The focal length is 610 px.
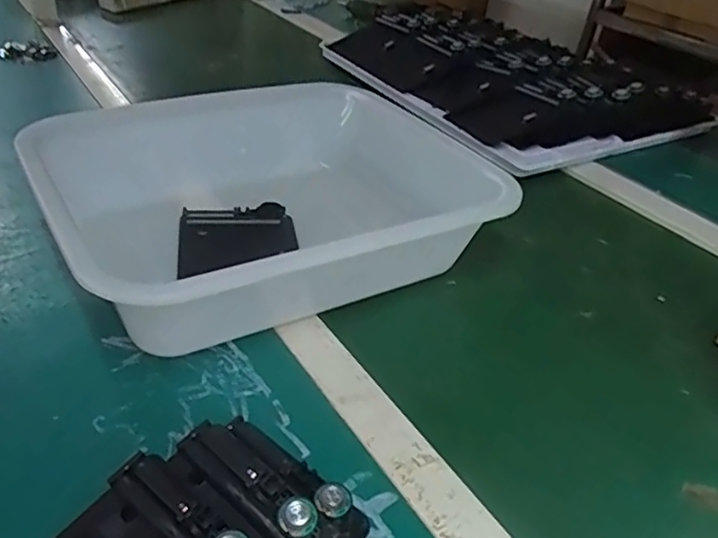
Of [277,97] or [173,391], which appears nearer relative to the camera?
[173,391]

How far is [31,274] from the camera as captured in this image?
516 millimetres

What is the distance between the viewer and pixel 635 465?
43.9 cm

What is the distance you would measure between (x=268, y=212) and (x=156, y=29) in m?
0.733

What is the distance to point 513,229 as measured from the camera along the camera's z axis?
2.049ft

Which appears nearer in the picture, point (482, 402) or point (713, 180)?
point (482, 402)

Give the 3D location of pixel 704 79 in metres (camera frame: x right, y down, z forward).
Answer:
(1.116, -0.619, 2.119)

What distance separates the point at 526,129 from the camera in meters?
0.760

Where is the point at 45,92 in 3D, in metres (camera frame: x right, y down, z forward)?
(-0.516, -0.292, 0.951)

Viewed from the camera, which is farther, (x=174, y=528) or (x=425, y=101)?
(x=425, y=101)

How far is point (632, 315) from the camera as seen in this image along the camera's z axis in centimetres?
56.2

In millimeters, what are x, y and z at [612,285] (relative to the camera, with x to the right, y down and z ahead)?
(233, 16, 595)

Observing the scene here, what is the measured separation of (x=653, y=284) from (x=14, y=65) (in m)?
0.945

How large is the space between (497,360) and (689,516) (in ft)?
0.508

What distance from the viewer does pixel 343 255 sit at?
42.5cm

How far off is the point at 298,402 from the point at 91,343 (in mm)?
169

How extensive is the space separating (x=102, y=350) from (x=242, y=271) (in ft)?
0.483

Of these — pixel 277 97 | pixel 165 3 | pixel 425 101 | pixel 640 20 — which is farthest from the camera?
pixel 640 20

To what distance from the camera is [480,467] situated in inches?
16.41

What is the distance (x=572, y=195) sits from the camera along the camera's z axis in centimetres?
70.4

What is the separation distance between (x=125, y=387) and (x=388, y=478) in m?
0.194

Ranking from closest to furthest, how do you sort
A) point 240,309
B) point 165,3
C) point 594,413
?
point 240,309
point 594,413
point 165,3

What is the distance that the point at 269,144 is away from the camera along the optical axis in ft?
2.146
